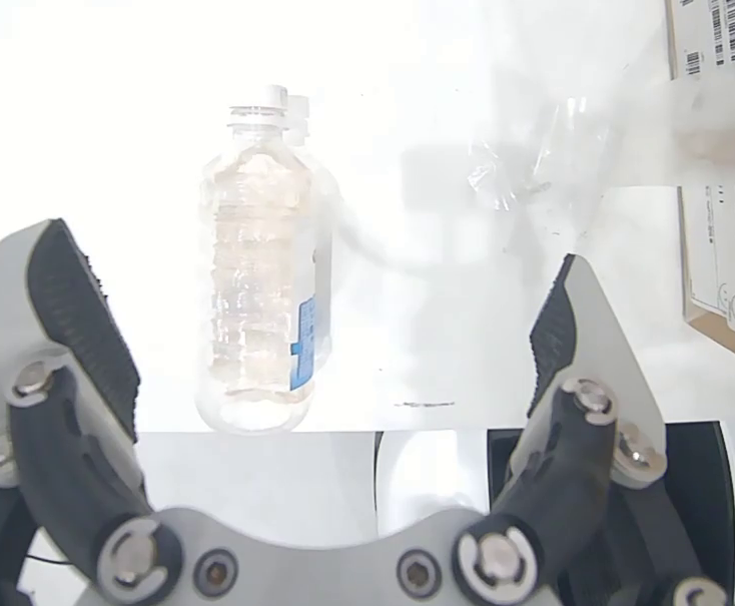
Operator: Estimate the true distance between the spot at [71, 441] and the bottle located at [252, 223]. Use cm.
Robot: 16.4 cm
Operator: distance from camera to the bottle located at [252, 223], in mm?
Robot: 228 mm
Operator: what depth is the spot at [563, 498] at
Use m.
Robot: 0.076 m
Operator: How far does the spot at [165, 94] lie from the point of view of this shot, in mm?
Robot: 259 mm
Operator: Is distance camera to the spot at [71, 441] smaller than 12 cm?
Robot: yes
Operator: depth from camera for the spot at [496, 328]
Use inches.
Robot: 11.9 in
